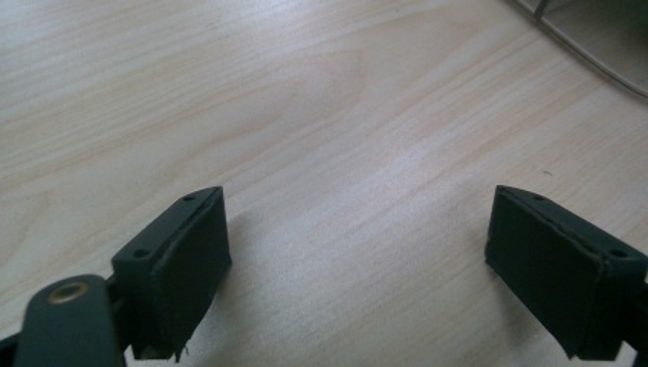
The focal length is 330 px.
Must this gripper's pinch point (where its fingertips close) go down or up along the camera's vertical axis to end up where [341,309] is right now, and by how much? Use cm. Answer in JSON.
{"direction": "down", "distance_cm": 2.9}

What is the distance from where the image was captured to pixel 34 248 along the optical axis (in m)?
0.105

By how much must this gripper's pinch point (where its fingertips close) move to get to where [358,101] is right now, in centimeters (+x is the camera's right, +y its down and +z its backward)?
(0.4, -3.9, -1.4)

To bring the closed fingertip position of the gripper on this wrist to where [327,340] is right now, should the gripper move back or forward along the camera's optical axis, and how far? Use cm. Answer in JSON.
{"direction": "back", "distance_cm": 2.0}

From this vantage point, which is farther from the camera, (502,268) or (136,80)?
(136,80)

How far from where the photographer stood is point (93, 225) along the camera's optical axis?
10.8 cm

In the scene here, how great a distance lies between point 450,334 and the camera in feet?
0.307

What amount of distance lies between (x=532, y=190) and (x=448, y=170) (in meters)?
0.028

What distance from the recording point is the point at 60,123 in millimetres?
125

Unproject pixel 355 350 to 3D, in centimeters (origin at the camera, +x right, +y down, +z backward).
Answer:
(0.9, 4.6, -9.2)

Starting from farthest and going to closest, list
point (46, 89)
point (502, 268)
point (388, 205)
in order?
point (46, 89) > point (388, 205) > point (502, 268)

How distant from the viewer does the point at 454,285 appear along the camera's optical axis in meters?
0.099

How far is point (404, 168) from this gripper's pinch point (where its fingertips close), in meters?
0.022

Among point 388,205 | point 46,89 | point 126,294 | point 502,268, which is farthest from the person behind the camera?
point 46,89

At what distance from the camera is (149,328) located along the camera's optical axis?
62mm

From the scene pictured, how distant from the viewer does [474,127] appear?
12.2cm

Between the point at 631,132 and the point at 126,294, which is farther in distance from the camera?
the point at 631,132

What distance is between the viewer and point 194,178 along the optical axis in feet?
0.375

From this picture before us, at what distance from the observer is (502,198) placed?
83 millimetres

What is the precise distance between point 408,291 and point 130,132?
0.368ft

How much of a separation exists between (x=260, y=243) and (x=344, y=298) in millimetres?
31

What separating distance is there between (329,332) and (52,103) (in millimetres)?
135

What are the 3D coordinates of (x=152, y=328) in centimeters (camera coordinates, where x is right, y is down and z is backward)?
(-3.2, 2.7, -6.2)

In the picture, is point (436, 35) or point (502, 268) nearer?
point (502, 268)

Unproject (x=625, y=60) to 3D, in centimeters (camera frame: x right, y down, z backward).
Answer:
(11.9, -4.9, -13.0)

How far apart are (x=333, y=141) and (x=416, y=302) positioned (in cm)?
6.0
